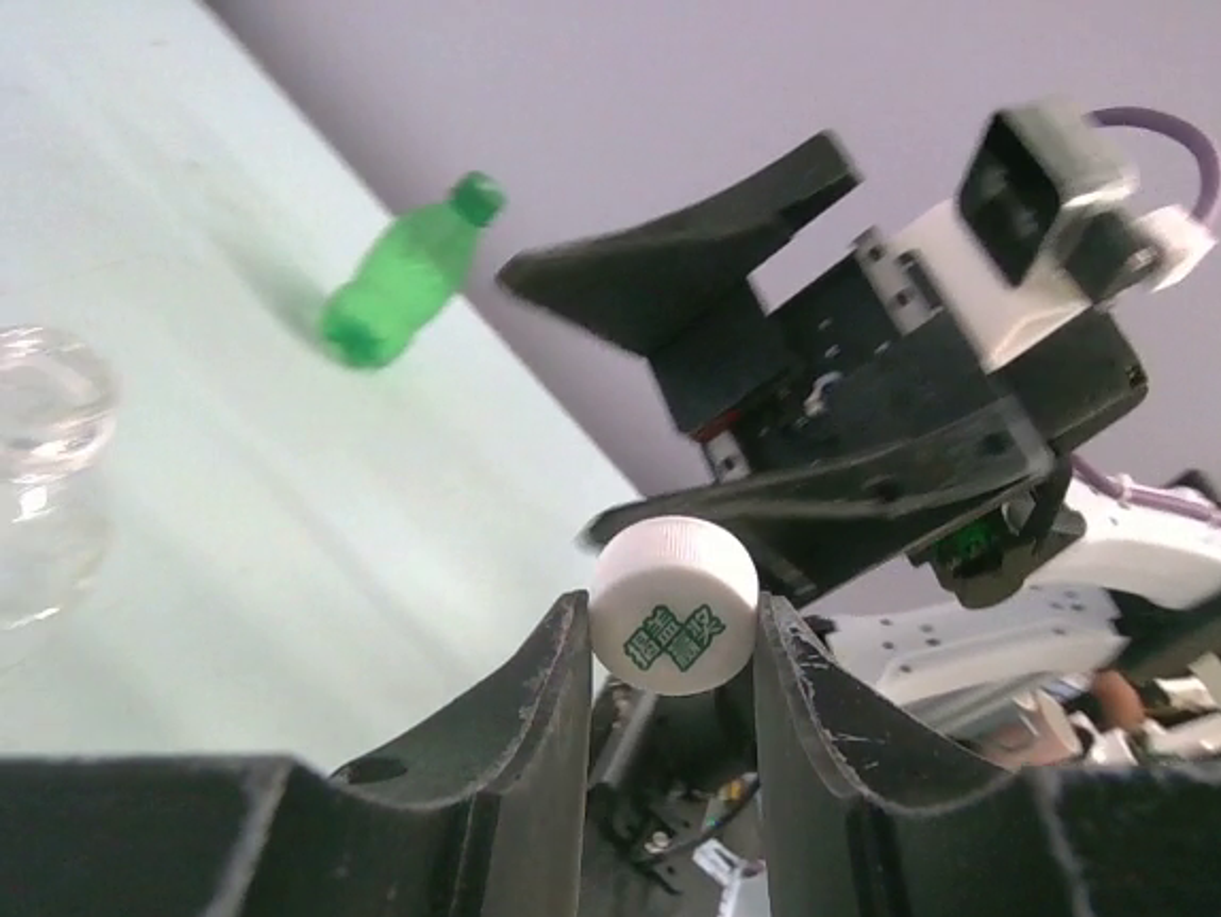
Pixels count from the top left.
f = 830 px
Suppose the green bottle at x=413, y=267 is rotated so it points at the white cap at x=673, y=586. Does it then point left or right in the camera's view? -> right
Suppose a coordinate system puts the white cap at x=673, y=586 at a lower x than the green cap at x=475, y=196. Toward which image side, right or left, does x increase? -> left
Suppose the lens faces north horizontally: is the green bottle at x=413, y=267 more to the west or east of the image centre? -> west
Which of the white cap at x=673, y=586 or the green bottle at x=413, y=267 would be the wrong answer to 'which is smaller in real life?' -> the green bottle
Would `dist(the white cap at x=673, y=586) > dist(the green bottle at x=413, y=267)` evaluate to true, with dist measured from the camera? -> no
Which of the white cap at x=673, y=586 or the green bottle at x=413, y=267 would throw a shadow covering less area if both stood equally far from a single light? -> the white cap
